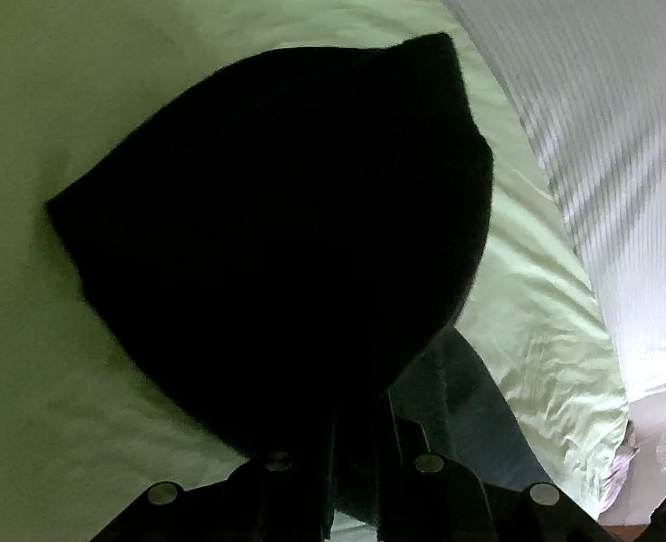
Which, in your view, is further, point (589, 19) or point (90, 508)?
point (589, 19)

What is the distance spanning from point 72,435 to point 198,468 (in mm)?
56

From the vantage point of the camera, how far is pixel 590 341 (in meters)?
0.580

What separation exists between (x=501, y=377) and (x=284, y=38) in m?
0.369

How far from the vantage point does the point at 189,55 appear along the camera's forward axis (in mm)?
166

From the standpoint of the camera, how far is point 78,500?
100 millimetres

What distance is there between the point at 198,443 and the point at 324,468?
0.304 ft

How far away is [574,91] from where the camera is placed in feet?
1.243

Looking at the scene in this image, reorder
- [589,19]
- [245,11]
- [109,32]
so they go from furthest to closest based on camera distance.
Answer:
[589,19], [245,11], [109,32]

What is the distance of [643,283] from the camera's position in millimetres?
543

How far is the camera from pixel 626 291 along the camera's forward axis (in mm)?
571

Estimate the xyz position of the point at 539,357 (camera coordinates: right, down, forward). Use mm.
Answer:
(266, 109, 426)

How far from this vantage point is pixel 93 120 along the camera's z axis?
13.3 cm

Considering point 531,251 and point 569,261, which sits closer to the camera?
point 531,251

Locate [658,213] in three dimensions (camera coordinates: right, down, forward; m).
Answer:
(0.519, -0.102, 0.436)

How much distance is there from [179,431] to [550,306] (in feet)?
1.617

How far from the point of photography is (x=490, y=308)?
14.81 inches

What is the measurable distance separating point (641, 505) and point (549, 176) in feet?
7.327

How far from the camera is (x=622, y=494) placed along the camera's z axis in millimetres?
1428

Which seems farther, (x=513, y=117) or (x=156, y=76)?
(x=513, y=117)

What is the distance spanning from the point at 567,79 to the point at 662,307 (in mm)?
534

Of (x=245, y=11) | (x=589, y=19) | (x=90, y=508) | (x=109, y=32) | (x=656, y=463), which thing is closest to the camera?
(x=90, y=508)

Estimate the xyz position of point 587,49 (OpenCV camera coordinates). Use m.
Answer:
(0.314, -0.288, 0.335)
